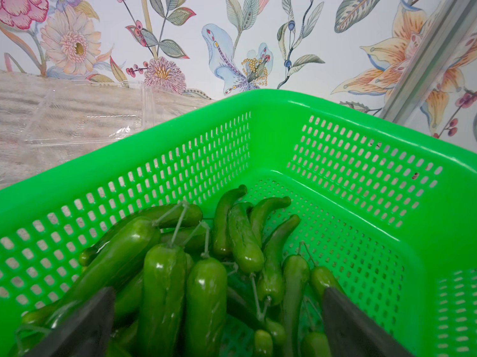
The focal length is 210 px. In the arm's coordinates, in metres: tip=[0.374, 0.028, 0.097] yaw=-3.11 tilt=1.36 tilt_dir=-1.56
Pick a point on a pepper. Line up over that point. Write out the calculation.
Pepper: at (159, 319)
Going straight down, the gripper lands at: (217, 307)
Error right in the picture ~ -0.025 m
Error up in the picture ~ -0.004 m
Picture right, in the arm's axes = (cos(yaw), sin(yaw)) = (cos(-3.11), sin(-3.11)) = (-1.000, -0.032)
Picture up, in the arm's axes = (-sin(yaw), cos(yaw)) = (0.032, -1.000)
Move = error right * picture right + error up * picture up = -0.025 * (-1.000, -0.032) + (-0.004) * (0.032, -1.000) = (0.025, 0.005) m
New position = tip + move = (0.374, 0.028) + (0.025, 0.005) = (0.399, 0.033) m
Length of the move = sqrt(0.025**2 + 0.005**2) = 0.025 m
Lined up before moving (within 0.02 m)? 0.025 >= 0.02, so no
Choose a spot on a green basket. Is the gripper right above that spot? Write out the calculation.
Green basket: at (413, 213)
Going straight down, the gripper lands at: (217, 307)
Error right in the picture ~ 0.207 m
Error up in the picture ~ 0.114 m
Picture right, in the arm's axes = (cos(yaw), sin(yaw)) = (cos(-3.11), sin(-3.11)) = (-1.000, -0.032)
Picture up, in the arm's axes = (-sin(yaw), cos(yaw)) = (0.032, -1.000)
Move = error right * picture right + error up * picture up = 0.207 * (-1.000, -0.032) + 0.114 * (0.032, -1.000) = (-0.203, -0.121) m
New position = tip + move = (0.374, 0.028) + (-0.203, -0.121) = (0.171, -0.093) m
Length of the move = sqrt((-0.203)**2 + (-0.121)**2) = 0.236 m
Lined up (within 0.02 m)? 0.236 >= 0.02, so no
